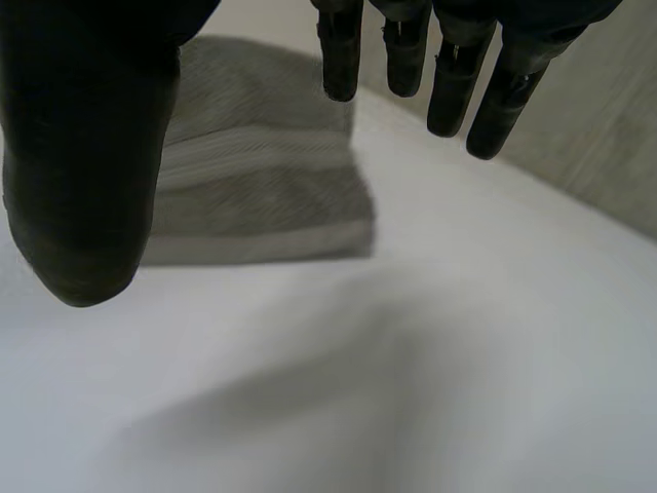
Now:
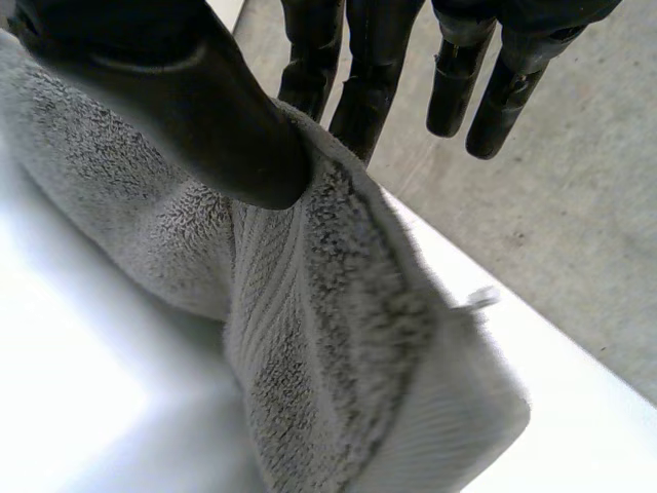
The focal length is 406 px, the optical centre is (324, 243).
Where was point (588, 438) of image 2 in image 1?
out of view
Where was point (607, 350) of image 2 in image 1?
out of view
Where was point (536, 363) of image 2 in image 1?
out of view
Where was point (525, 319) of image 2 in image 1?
out of view
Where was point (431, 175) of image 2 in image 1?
[613, 158]
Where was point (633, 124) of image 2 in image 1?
out of view
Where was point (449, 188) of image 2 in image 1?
[643, 171]
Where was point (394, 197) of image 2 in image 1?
[560, 192]
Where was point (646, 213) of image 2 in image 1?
out of view
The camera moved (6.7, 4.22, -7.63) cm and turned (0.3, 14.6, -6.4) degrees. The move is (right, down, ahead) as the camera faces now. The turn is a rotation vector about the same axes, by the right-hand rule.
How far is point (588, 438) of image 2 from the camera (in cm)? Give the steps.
Same point in image 1: out of view, so can't triangulate
Depth by eye ≈ 44.1 cm
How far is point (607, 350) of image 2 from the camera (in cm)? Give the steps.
Same point in image 1: out of view, so can't triangulate
Depth by eye ≈ 57.5 cm
